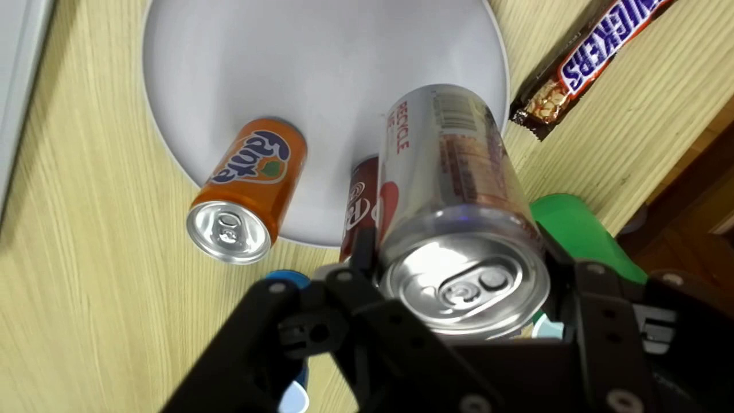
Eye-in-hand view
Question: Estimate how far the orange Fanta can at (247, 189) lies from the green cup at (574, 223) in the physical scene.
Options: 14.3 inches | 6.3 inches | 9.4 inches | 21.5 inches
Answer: 9.4 inches

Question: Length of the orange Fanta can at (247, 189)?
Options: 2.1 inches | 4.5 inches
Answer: 4.5 inches

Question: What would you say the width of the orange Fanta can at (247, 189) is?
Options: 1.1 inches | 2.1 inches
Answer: 2.1 inches

